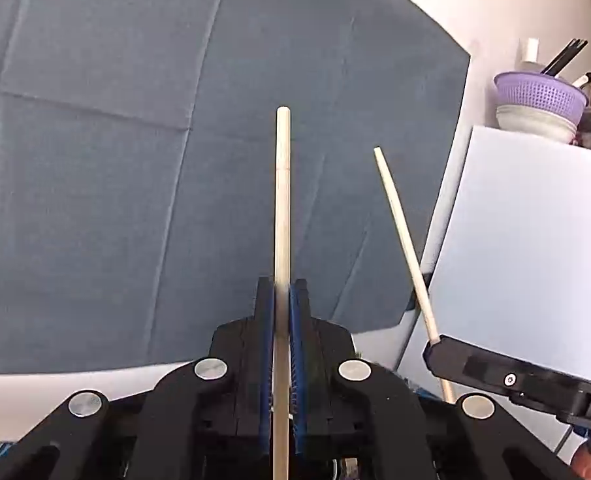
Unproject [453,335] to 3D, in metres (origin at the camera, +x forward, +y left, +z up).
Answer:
(0.867, -0.364, -0.227)

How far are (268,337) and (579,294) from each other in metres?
0.813

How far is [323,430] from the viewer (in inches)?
2.88

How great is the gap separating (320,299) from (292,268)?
104 millimetres

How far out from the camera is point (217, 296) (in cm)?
51.9

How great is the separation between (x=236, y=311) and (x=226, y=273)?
69 mm

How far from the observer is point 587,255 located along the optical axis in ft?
2.131

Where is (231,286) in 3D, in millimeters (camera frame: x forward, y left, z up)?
(527, 84, -62)

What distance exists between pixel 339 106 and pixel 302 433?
0.528 meters

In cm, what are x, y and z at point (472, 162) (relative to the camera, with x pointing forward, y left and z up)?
(84.2, -40.4, 16.7)

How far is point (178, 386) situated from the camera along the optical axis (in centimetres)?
7.6

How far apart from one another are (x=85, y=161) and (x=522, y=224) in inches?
31.47

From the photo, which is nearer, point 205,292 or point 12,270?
point 12,270

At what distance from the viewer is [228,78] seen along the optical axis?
421 millimetres

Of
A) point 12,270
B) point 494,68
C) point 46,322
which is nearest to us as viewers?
point 12,270

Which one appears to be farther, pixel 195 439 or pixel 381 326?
pixel 381 326

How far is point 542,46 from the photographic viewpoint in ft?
3.499

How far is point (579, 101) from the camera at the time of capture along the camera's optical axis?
67.4 centimetres

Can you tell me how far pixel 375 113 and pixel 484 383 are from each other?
0.515m

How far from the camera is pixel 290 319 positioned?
0.117m

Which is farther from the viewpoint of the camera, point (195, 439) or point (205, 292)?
point (205, 292)

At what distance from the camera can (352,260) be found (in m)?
0.685

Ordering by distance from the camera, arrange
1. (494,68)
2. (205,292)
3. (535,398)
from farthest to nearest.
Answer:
(494,68), (205,292), (535,398)
